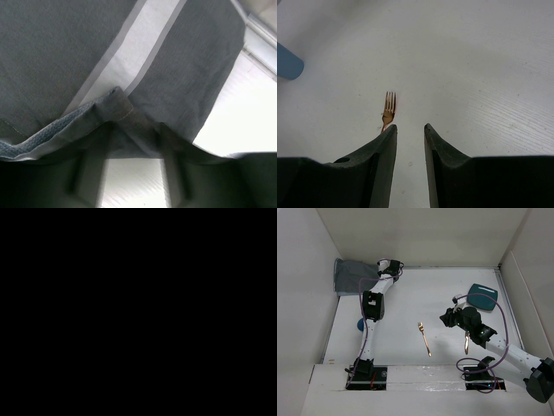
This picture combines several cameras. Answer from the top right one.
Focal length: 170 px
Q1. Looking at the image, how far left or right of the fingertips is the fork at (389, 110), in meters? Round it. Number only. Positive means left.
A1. +0.05

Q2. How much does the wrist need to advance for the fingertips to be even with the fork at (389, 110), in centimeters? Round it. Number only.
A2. 12

